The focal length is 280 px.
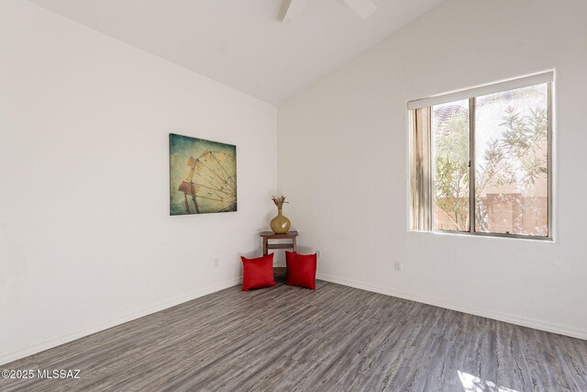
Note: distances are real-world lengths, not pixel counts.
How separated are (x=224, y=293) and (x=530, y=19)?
4.39 meters

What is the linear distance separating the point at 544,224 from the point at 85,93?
446cm

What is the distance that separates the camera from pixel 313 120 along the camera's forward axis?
4172mm

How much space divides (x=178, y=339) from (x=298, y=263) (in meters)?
1.75

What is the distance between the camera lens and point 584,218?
2412mm

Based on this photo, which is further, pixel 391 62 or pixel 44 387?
pixel 391 62

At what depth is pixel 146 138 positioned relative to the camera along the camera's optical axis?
293 centimetres

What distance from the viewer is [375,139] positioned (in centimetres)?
361

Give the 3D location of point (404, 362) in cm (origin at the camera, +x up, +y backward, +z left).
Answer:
(-126, -210, -84)

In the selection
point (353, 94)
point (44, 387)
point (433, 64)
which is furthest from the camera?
point (353, 94)

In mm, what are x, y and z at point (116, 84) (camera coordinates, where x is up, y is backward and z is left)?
(1080, -2699, 1719)

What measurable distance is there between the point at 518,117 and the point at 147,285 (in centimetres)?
422

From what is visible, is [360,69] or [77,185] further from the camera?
[360,69]

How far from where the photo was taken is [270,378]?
75.8 inches

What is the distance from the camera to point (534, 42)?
262 cm

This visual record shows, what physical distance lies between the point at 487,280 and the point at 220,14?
3766mm

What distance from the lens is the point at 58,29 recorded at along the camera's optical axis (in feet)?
7.65

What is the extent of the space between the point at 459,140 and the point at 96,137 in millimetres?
3764

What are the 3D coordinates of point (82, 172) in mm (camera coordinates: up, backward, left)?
(213, -2480, 1891)

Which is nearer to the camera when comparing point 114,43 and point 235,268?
point 114,43

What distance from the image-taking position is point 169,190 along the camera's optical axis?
3.13 metres

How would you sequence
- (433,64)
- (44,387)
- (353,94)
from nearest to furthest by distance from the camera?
(44,387), (433,64), (353,94)

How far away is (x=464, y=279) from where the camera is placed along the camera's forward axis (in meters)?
3.00
